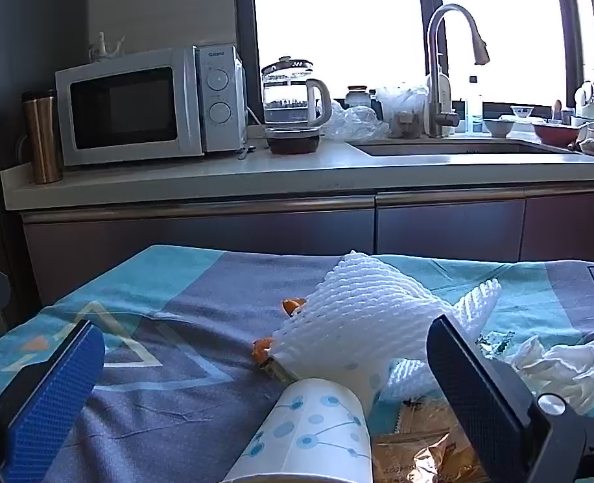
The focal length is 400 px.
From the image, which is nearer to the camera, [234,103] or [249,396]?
[249,396]

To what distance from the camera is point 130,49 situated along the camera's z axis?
41.34 inches

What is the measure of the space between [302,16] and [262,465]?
1.377 m

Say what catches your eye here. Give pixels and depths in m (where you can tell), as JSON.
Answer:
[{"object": "tipped paper cup", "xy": [306, 458], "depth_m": 0.157}, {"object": "white foam fruit net", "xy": [358, 321]}, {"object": "crumpled white tissue", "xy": [565, 367], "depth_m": 0.194}, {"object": "patterned tablecloth", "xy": [157, 477], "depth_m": 0.201}]

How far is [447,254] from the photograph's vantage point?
0.761 meters

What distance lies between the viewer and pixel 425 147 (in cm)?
112.4

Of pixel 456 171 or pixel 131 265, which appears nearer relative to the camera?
pixel 131 265

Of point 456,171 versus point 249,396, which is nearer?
point 249,396

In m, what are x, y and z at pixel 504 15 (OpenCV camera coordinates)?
(0.859, -0.877, 1.256)

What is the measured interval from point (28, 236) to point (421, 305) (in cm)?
79.6

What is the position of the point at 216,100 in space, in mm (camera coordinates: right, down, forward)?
(-178, -313, 837)

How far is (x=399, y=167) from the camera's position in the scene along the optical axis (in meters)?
0.703

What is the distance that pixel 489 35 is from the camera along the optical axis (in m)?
1.275

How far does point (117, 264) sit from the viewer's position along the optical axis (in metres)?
0.732

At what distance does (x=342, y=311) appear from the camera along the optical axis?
0.248 metres

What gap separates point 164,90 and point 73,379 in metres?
0.831

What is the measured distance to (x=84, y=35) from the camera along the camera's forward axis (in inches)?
40.33

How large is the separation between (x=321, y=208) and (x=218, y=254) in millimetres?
245
